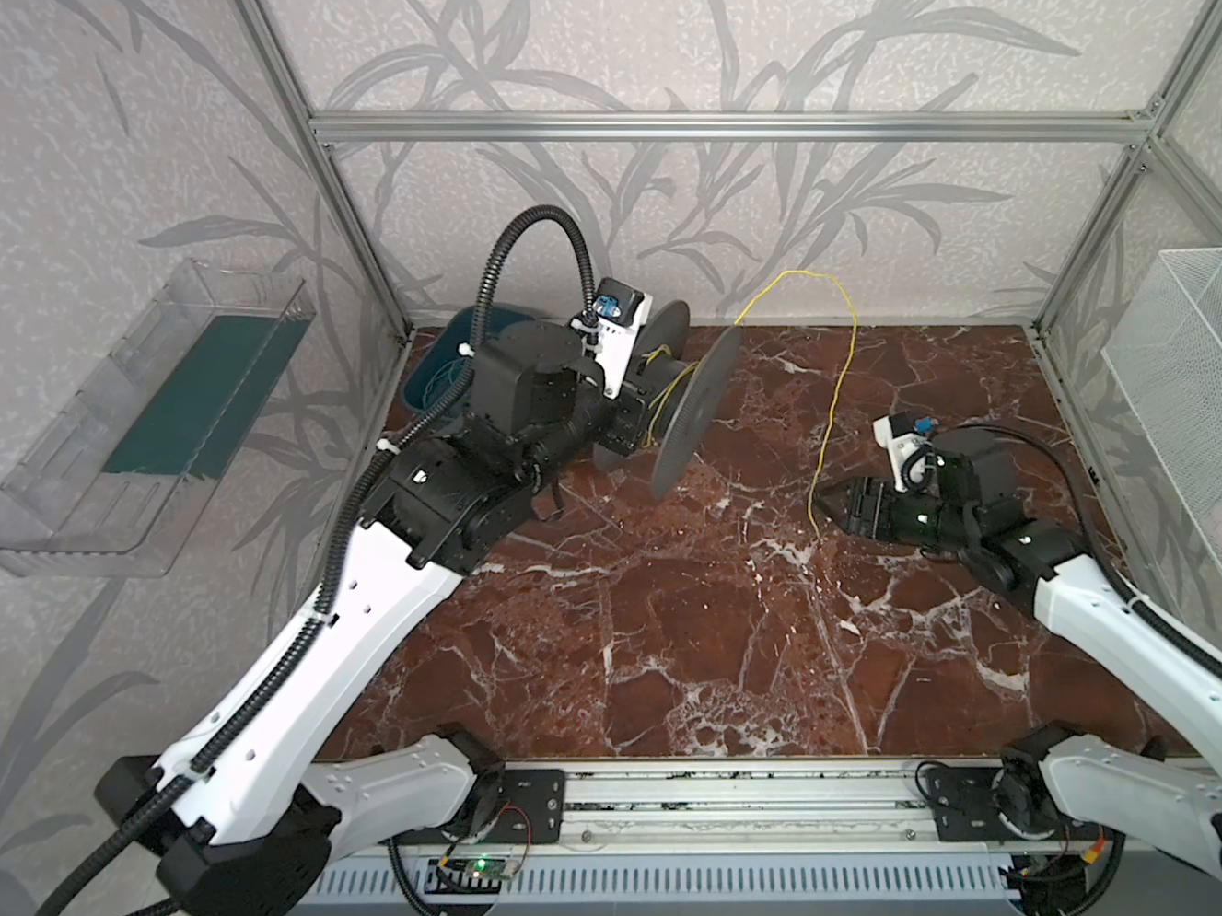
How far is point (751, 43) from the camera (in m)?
0.904
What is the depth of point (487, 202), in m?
1.083
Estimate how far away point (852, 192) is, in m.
1.082
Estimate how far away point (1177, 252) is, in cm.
81.3
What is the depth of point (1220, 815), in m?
0.466
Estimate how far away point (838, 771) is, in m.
0.789
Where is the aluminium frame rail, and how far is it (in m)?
(329, 131), 0.959 m
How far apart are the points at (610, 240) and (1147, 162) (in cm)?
81.7
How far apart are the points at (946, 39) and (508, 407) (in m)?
0.803
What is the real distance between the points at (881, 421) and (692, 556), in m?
0.342
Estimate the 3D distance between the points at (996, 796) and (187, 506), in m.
0.876
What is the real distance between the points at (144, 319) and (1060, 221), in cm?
126.4
